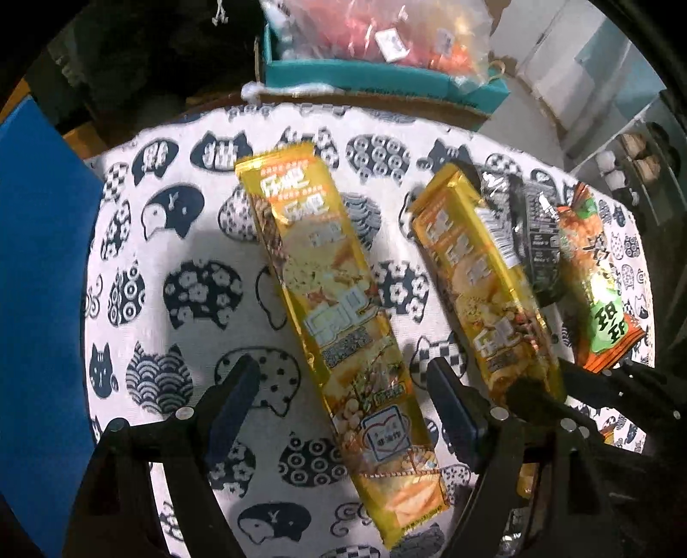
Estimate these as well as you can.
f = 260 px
the point at (435, 307) camera range: 148 millimetres
foreground pick, the point at (454, 147) vs the point at (388, 107): The point at (454, 147)
the point at (363, 409) camera depth: 99 millimetres
depth reading for the point at (354, 440): 96 millimetres
Euclidean distance the point at (363, 409) to the point at (135, 278): 130 millimetres
